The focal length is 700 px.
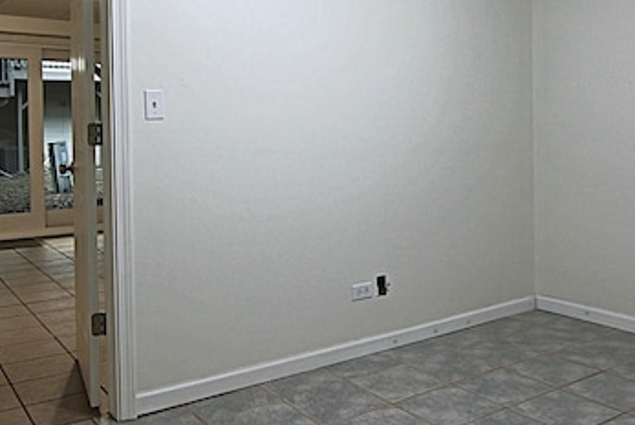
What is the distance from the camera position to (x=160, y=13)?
9.62 ft

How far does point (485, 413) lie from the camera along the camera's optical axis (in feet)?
9.45

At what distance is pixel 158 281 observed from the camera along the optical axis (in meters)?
3.05

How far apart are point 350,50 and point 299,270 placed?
43.9 inches

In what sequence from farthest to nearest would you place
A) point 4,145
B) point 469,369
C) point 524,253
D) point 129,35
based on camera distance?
point 4,145 > point 524,253 > point 469,369 > point 129,35

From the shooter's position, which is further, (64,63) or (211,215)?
(64,63)

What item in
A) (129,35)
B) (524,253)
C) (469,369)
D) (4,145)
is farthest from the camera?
(4,145)

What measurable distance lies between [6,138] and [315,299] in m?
6.20

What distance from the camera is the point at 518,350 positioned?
11.9 ft

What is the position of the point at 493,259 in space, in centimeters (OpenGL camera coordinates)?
(106, -28, -417)

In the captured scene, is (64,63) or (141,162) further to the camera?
(64,63)

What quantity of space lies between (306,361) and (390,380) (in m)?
0.42

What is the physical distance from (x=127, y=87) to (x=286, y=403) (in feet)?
4.82

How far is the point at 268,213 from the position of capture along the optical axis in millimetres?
3302

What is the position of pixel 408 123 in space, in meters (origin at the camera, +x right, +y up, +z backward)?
(0.49, 0.48, -3.72)

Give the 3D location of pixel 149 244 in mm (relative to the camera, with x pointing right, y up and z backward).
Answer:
(-681, -125, -3005)

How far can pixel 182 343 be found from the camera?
3.12 m

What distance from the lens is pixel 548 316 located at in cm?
425

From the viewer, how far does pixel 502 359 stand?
11.5 feet

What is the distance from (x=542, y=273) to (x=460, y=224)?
0.78m

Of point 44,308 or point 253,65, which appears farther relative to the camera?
point 44,308

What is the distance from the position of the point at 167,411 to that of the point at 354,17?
200 centimetres

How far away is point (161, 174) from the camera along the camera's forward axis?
3.01m
